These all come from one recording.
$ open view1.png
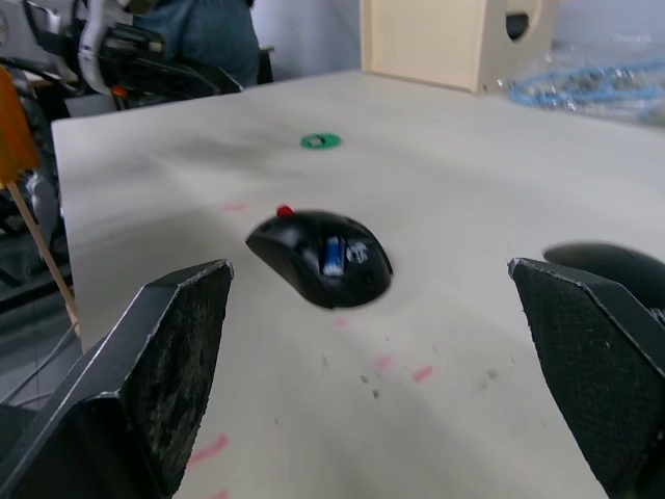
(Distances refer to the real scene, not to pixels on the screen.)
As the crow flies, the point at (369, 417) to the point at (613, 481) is 4.4 inches.
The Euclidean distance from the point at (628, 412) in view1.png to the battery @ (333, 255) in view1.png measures 7.3 inches.
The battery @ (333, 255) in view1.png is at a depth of 9.5 inches.
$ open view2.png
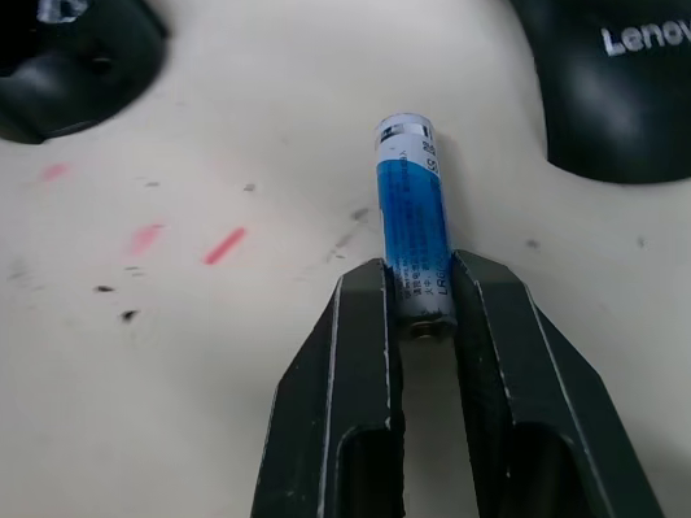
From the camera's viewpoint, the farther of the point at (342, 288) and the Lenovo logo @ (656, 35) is the Lenovo logo @ (656, 35).
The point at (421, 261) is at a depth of 3.7 inches.
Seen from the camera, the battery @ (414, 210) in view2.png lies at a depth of 4.0 inches.
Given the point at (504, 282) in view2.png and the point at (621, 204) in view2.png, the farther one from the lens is the point at (621, 204) in view2.png.
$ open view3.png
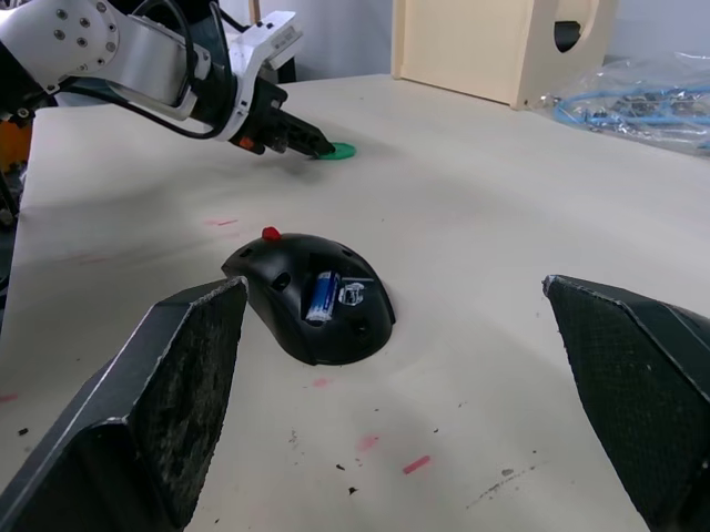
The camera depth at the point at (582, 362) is 3.4 inches.
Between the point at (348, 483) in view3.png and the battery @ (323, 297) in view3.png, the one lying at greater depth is the battery @ (323, 297) in view3.png.
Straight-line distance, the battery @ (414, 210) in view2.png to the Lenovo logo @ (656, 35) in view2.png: 2.8 inches.
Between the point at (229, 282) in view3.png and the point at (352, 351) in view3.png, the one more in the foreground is the point at (229, 282) in view3.png.
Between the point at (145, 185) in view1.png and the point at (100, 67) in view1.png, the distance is 4.7 inches.
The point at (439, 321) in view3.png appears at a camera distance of 8.7 inches.
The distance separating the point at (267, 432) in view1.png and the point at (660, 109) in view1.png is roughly 20.6 inches.
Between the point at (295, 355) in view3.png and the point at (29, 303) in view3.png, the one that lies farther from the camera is the point at (29, 303) in view3.png.
